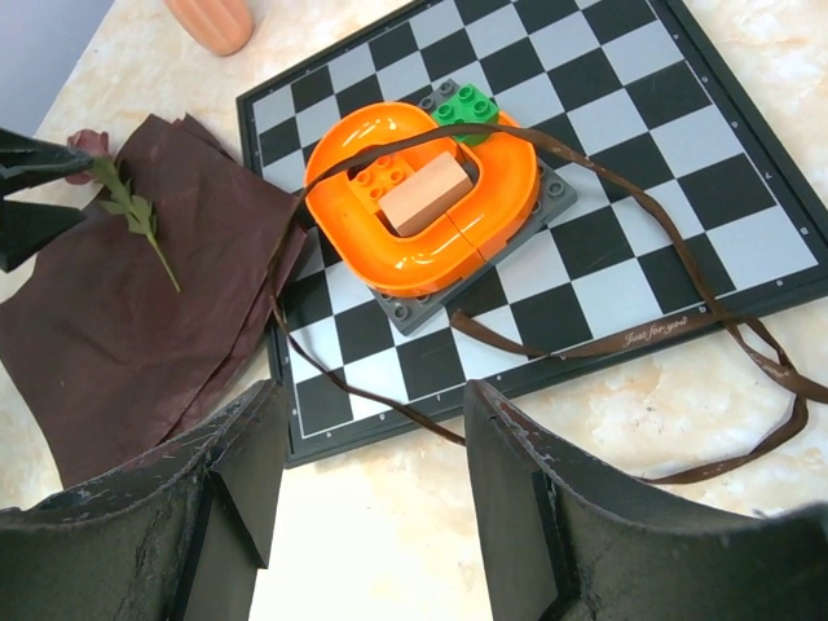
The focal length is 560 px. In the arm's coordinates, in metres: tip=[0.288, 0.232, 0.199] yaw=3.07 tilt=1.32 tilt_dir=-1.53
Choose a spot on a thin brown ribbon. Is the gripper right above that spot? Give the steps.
Thin brown ribbon: pixel (653, 333)
Going straight down, the gripper lands at: (503, 477)
Error right in the picture ≈ 0.082 m
Error up in the picture ≈ 0.061 m
Picture right, in the arm's axes = (cos(yaw), sin(yaw)) = (cos(3.07), sin(3.07)) = (-0.997, 0.072)
Picture up, in the arm's axes = (-sin(yaw), cos(yaw)) = (-0.072, -0.997)
Move = error right · picture right + error up · picture up = 0.082 · (-0.997, 0.072) + 0.061 · (-0.072, -0.997) = (-0.086, -0.055) m
Target = tip + move = (0.288, 0.232) + (-0.086, -0.055) = (0.202, 0.177) m
Length of the move = √((-0.086)² + (-0.055)²) = 0.102 m
Lined up (within 0.02 m)? 0.102 ≥ 0.02, so no
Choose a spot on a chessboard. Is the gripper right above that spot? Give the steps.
Chessboard: pixel (600, 70)
Going straight down, the gripper lands at: (503, 477)
Error right in the picture ≈ 0.084 m
Error up in the picture ≈ 0.237 m
Picture right, in the arm's axes = (cos(yaw), sin(yaw)) = (cos(3.07), sin(3.07)) = (-0.997, 0.072)
Picture up, in the arm's axes = (-sin(yaw), cos(yaw)) = (-0.072, -0.997)
Move = error right · picture right + error up · picture up = 0.084 · (-0.997, 0.072) + 0.237 · (-0.072, -0.997) = (-0.101, -0.230) m
Target = tip + move = (0.288, 0.232) + (-0.101, -0.230) = (0.187, 0.002) m
Length of the move = √((-0.101)² + (-0.230)²) = 0.251 m
Lined up (within 0.02 m)? 0.251 ≥ 0.02, so no
